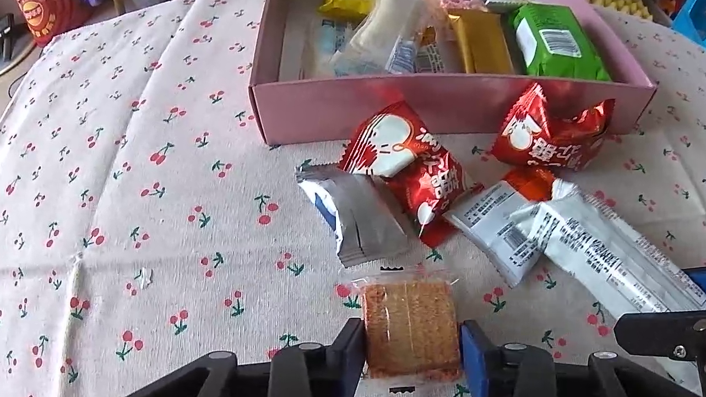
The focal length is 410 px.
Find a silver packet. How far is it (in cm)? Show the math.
Location: (364, 216)
Opposite edges: (332, 165), (382, 257)
Apparent size = sqrt((382 - 332)**2 + (257 - 165)**2) = 105 px
Real size ~ 5.1 cm
Depth = focal length * real size / apparent size = 410 * 5.1 / 105 = 19.9 cm
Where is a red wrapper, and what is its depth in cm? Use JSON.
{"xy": [532, 136], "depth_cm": 20.8}
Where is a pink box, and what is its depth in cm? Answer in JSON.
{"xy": [319, 109], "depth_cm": 20.5}
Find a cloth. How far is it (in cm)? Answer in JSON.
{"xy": [144, 235], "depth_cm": 18.8}
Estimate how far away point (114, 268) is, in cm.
17.7
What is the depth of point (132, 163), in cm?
21.1
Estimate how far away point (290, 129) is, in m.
0.215
